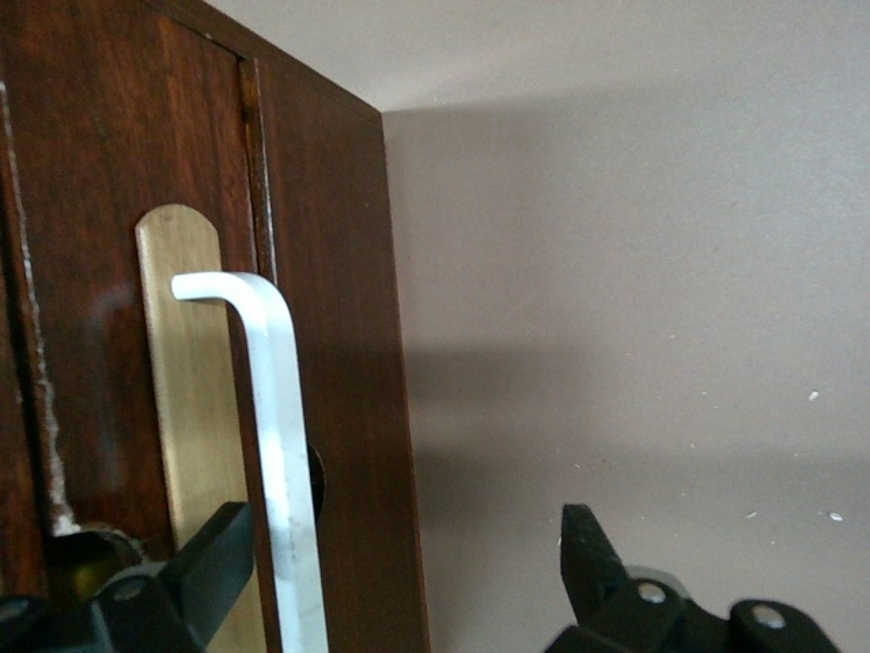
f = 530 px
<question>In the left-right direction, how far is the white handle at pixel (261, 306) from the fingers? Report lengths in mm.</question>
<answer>left 37</answer>
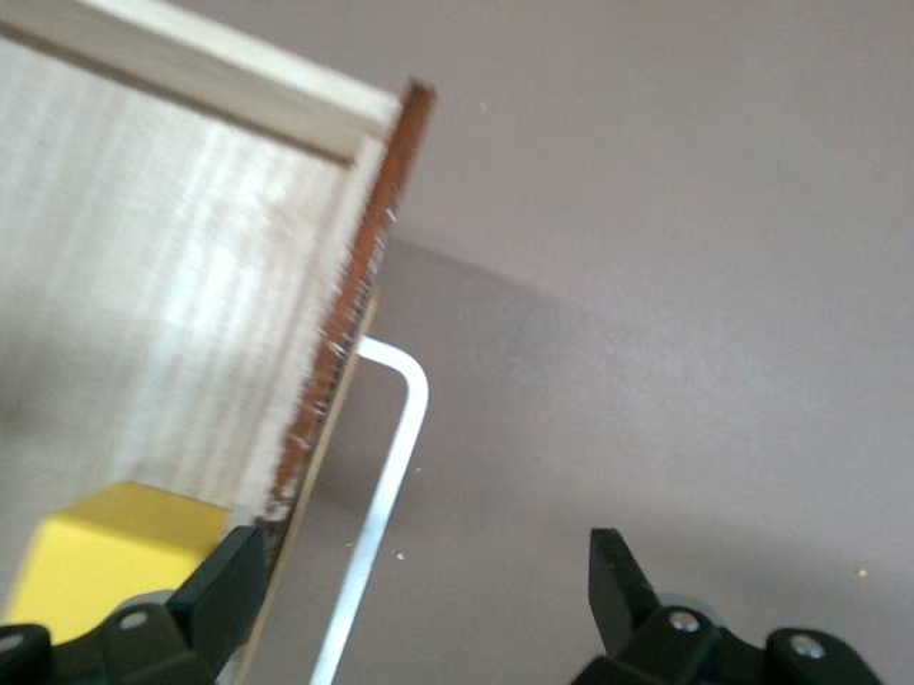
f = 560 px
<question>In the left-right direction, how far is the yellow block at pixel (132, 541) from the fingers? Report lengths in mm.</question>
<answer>left 99</answer>
